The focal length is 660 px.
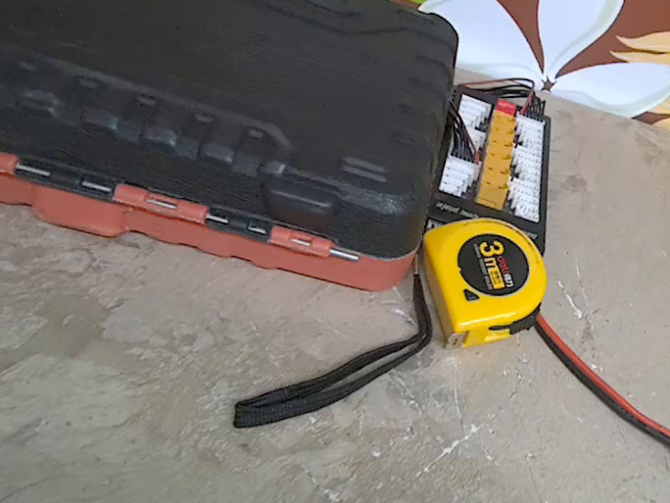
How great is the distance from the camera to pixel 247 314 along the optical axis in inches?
12.25

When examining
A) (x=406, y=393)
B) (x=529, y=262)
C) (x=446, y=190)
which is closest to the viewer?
(x=406, y=393)

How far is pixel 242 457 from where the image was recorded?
10.41 inches

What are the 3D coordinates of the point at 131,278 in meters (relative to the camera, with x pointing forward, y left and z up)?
(0.318, 0.077, -0.011)

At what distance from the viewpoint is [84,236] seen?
0.331 m

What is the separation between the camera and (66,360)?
0.288 meters

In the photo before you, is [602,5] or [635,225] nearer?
[635,225]

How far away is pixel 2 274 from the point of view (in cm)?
31.3

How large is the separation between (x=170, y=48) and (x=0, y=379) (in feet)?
0.467

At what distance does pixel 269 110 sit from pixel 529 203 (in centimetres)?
14.8

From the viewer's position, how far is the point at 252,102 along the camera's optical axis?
315 mm

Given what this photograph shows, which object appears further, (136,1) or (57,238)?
(136,1)

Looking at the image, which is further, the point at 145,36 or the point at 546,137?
the point at 546,137

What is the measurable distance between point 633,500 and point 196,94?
245 millimetres

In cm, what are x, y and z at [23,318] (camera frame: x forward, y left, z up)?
(29.9, 10.7, -2.4)

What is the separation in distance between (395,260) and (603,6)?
0.317 meters

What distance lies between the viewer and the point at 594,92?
53.3cm

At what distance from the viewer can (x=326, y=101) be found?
32.8 centimetres

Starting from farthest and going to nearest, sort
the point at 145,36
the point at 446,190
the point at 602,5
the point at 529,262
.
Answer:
the point at 602,5
the point at 446,190
the point at 145,36
the point at 529,262

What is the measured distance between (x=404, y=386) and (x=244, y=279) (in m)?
0.085

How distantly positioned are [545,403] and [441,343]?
0.055 metres

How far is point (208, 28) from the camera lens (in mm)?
354

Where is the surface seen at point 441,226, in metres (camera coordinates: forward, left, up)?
(0.326, -0.052, 0.012)
